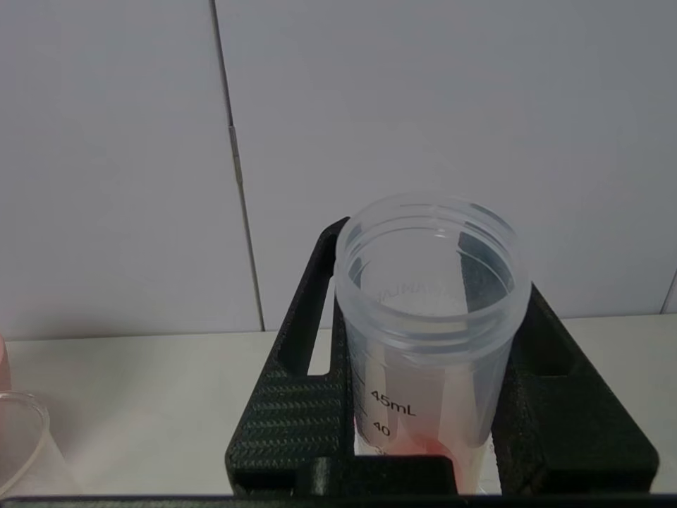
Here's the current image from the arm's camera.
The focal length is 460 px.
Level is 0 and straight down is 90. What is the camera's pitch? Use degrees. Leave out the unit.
32

